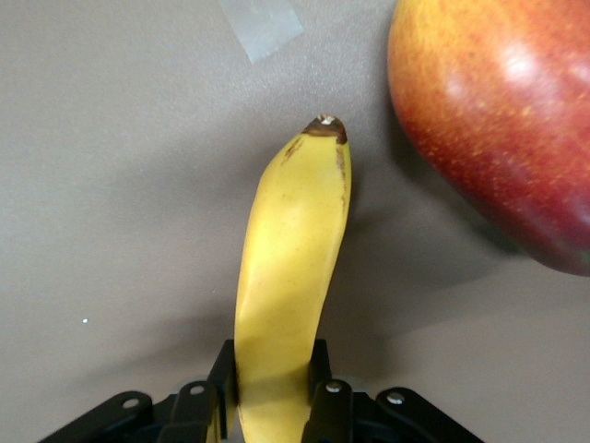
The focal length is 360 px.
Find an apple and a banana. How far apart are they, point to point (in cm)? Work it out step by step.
Apple: pixel (490, 74), depth: about 9.4 cm
Banana: pixel (300, 207), depth: about 11.8 cm
Gap across the image: about 6.1 cm
Depth gap = 11.8 - 9.4 = 2.4 cm
Straight-line distance = sqrt(gap across the image^2 + depth gap^2) = sqrt(6.1^2 + 2.4^2) = 6.6 cm
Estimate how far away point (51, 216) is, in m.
0.160
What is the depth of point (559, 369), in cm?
17.6
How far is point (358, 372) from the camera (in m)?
0.179
